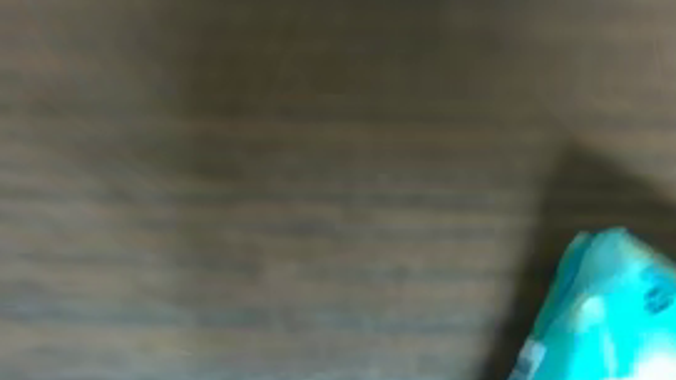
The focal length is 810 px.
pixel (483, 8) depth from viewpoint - 17 centimeters
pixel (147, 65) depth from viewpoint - 17 centimeters
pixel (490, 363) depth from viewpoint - 17 centimeters
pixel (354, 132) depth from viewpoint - 17 centimeters
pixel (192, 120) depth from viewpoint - 17 centimeters
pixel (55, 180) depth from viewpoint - 17 centimeters
